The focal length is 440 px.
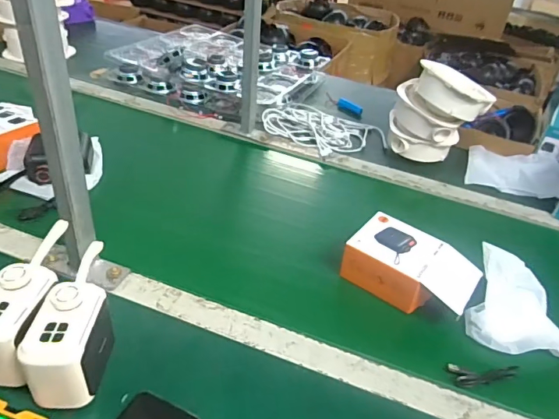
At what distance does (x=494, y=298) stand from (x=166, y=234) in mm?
546

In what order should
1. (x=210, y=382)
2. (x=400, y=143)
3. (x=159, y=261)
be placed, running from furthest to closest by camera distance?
(x=400, y=143)
(x=159, y=261)
(x=210, y=382)

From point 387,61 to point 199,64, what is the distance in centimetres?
131.7

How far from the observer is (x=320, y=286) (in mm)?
748

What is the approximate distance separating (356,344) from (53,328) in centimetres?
43.7

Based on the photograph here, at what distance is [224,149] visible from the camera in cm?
96.7

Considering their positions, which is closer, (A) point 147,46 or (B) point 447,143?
(B) point 447,143

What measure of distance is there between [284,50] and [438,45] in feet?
5.242

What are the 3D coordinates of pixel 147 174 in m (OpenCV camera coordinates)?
(-0.254, -0.070, 0.885)

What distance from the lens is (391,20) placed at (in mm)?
2278

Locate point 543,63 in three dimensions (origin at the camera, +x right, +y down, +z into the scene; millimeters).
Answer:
(1533, -851, 2412)

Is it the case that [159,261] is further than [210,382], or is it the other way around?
[159,261]

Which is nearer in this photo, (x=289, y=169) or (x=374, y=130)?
(x=289, y=169)

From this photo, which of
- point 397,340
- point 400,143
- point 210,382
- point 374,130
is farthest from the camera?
point 374,130

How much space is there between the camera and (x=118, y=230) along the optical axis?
2.586ft

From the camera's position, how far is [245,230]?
2.661ft

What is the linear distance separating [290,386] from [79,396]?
205 mm

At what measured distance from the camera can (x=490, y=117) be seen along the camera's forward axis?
3.188 feet

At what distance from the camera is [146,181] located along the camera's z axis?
2.834 feet

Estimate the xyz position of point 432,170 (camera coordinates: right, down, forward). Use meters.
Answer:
(0.327, -0.083, 0.912)

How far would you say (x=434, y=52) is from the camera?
95.09 inches

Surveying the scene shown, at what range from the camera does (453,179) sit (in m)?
0.871

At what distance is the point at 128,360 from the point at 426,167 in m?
0.679
